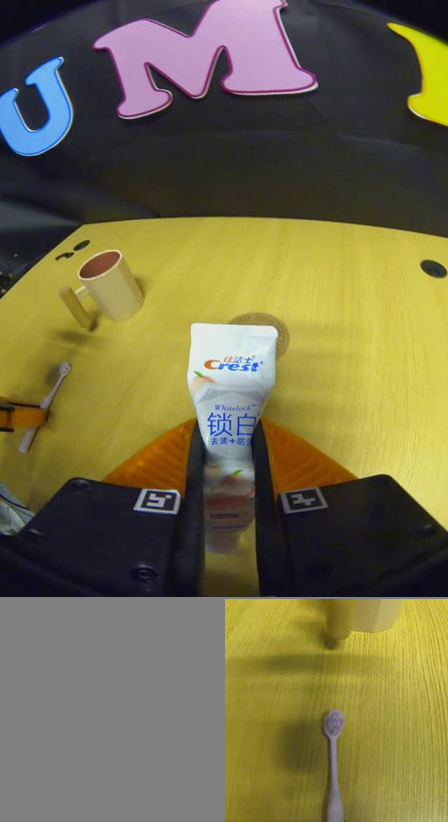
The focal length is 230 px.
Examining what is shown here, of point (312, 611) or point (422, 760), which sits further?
point (312, 611)

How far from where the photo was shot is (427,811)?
0.447 feet

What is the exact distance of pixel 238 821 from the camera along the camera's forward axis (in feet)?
0.423

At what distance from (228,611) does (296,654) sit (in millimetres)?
142

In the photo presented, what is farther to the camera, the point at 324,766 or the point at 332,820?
the point at 324,766

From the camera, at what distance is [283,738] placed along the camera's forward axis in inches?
6.34

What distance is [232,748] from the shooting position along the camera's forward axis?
155mm

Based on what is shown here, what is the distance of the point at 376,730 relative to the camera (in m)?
0.166

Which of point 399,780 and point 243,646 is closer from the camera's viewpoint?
point 399,780

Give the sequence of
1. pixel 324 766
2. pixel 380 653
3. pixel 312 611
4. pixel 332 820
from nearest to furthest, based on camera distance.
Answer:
pixel 332 820 → pixel 324 766 → pixel 380 653 → pixel 312 611

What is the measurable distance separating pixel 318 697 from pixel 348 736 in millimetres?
43

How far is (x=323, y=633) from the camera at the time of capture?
21.7 centimetres

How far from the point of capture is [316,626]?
0.223 m

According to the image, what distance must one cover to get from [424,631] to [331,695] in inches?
5.60

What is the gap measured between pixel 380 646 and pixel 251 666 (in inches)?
4.85

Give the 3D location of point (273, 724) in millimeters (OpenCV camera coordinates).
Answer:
(-48, 12, 166)

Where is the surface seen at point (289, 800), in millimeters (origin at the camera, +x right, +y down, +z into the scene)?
(-32, 68, 139)

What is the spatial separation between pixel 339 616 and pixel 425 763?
149 mm

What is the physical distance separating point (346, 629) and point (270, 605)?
0.127 m

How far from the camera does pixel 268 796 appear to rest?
140 mm

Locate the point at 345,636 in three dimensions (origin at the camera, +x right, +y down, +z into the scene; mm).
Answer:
(8, -76, 196)

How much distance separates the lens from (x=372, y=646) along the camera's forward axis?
0.688 feet

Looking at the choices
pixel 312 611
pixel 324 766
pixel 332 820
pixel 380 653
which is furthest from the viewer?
pixel 312 611
